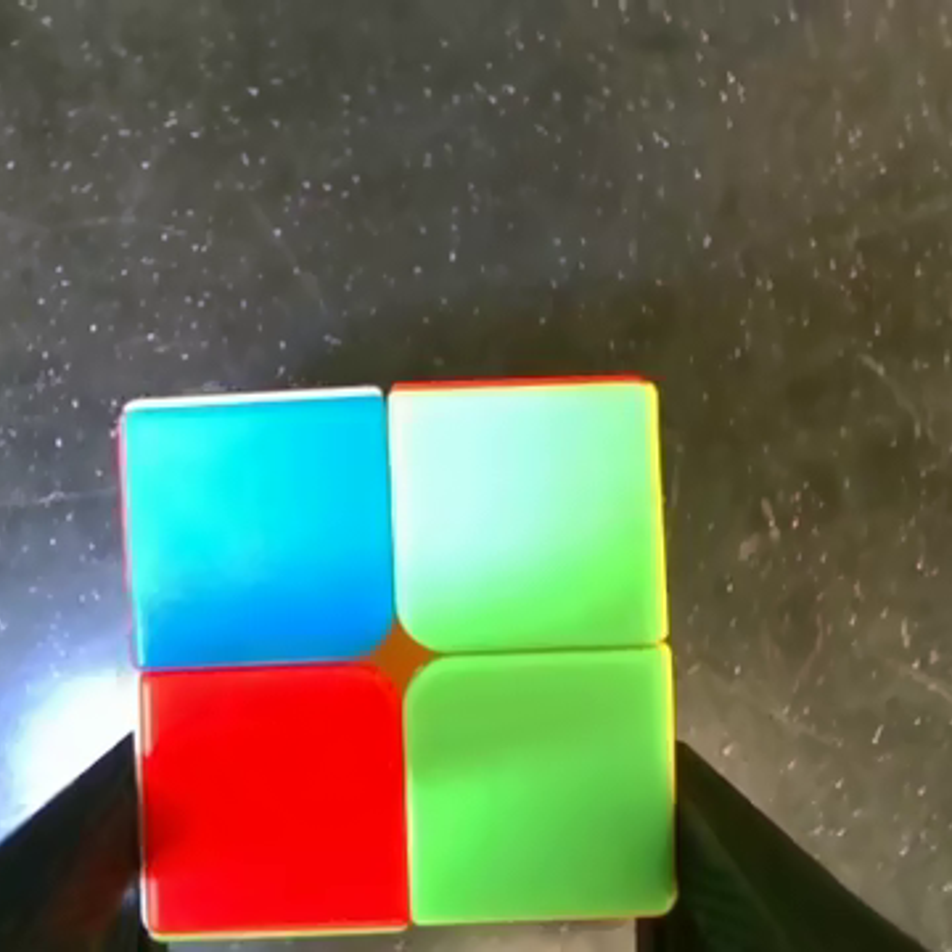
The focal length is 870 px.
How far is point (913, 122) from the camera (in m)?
0.129
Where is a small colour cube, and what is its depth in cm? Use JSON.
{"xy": [257, 472], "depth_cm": 8.0}
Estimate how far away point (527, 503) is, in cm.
8.0
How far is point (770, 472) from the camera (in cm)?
12.9
